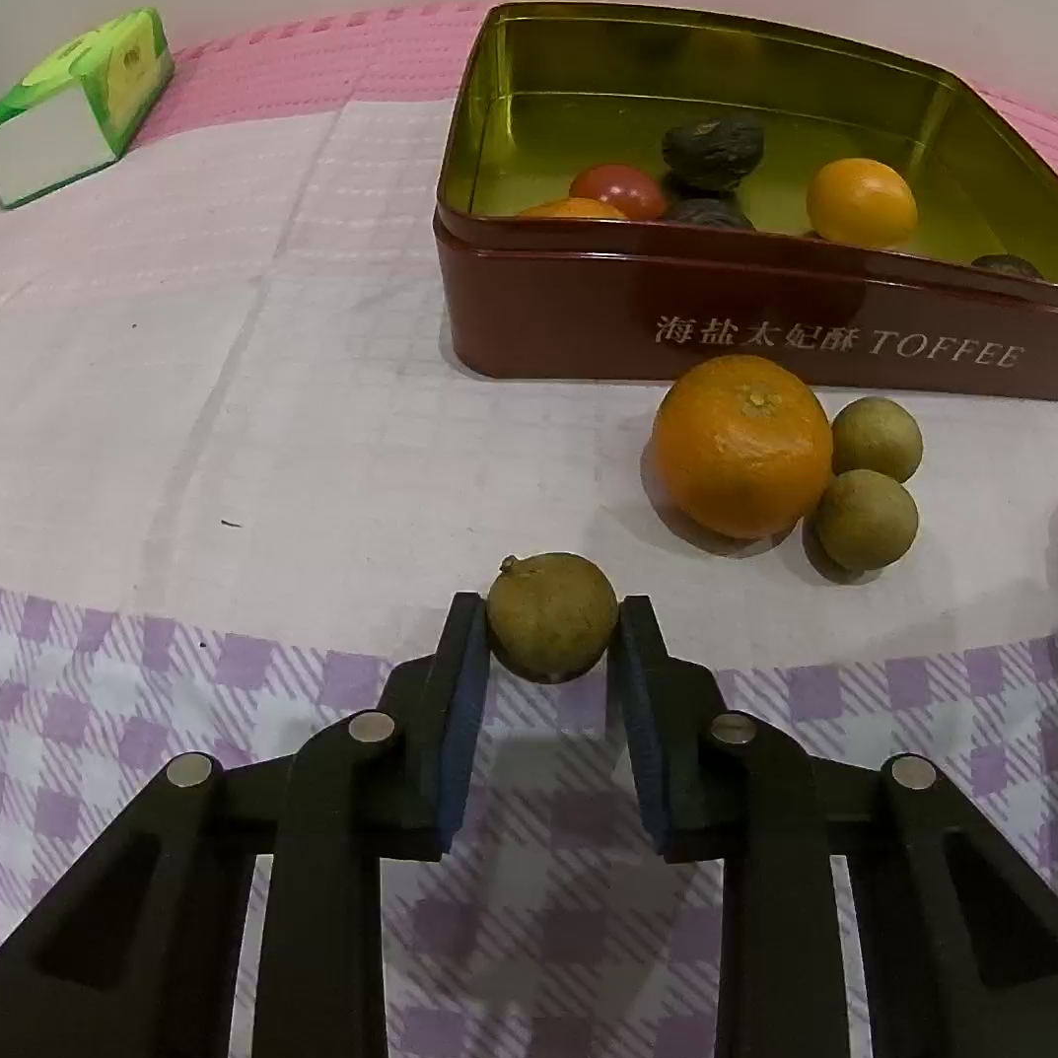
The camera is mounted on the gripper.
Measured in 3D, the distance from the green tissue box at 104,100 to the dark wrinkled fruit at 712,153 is 31.3 centimetres.
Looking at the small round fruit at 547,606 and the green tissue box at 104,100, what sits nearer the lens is the small round fruit.
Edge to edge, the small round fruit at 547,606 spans 2.5 centimetres.
